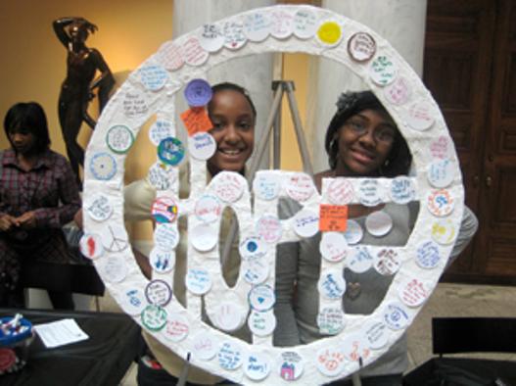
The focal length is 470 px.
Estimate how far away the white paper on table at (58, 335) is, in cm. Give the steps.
Edges: (33, 326), (89, 337)
Actual span ≈ 16.6 cm
Span in the image = √((89 − 33)² + (337 − 326)²) = 57 px
Distance from the camera = focal length × actual span / span in the image = 470 × 16.6 / 57 = 136.9 cm
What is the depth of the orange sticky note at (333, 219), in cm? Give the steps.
Edges: (319, 217), (347, 217)
Actual span ≈ 5.4 cm
Span in the image = 347 − 319 = 28 px
Distance from the camera = focal length × actual span / span in the image = 470 × 5.4 / 28 = 90.6 cm
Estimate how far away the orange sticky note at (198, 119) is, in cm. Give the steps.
Edges: (191, 107), (200, 132)
Actual span ≈ 5.0 cm
Span in the image = √((200 − 191)² + (132 − 107)²) = 27 px
Distance from the camera = focal length × actual span / span in the image = 470 × 5.0 / 27 = 87.0 cm
